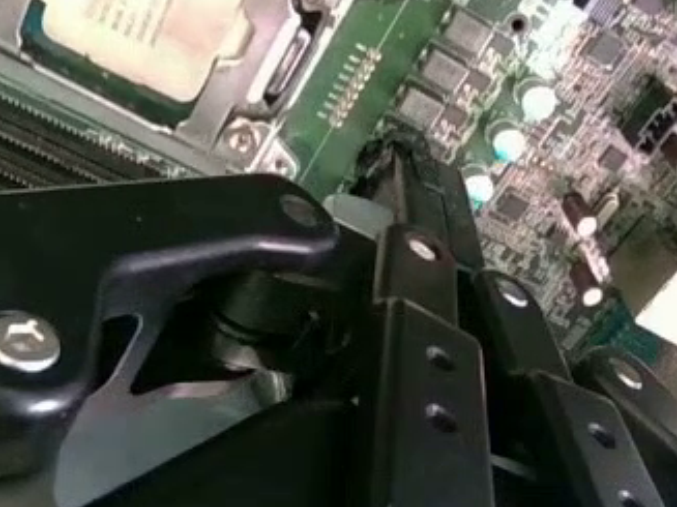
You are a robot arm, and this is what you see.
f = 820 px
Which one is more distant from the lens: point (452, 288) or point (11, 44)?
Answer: point (11, 44)
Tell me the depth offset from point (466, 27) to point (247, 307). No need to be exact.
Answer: -0.08 m
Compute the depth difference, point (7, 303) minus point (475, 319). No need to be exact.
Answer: -0.04 m
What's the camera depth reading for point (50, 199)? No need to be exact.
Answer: 0.09 m
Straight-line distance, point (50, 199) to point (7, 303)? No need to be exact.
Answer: 0.02 m
